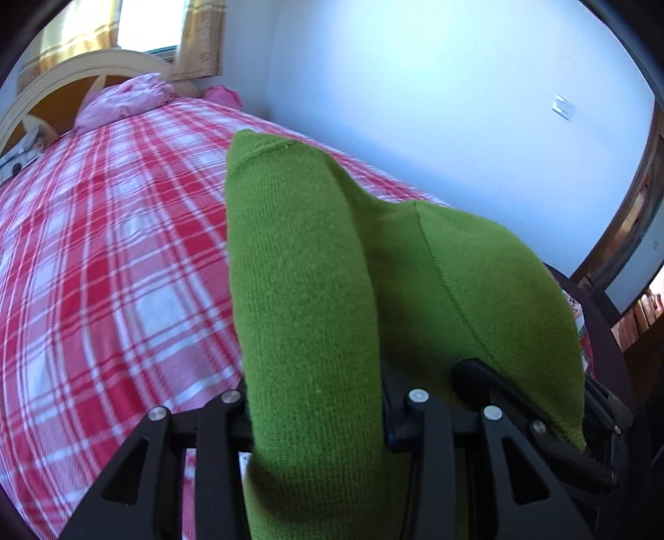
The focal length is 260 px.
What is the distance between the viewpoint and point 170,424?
63mm

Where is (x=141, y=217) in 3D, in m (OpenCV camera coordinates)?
(-0.251, -0.094, 0.277)

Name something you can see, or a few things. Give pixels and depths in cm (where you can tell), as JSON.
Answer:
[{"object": "red plaid bed", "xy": [104, 249]}, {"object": "green knit garment", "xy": [307, 299], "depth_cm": 8.3}]

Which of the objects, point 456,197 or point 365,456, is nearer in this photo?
point 365,456

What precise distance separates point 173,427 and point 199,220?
0.905 feet

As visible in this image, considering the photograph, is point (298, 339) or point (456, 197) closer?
point (298, 339)

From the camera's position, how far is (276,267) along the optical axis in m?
0.088

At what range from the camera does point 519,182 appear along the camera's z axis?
870mm

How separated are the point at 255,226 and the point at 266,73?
232.2 centimetres

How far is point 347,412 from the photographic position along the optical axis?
6.8 cm

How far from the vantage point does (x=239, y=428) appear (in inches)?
2.70

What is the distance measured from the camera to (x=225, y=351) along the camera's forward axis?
0.602 ft

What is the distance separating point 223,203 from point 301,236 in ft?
0.905

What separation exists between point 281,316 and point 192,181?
1.282ft

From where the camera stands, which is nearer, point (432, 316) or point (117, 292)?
point (432, 316)

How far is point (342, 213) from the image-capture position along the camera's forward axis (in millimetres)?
113

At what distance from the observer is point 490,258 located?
4.44 inches

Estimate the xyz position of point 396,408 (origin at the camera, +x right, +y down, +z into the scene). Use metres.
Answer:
(0.023, 0.039, 0.073)
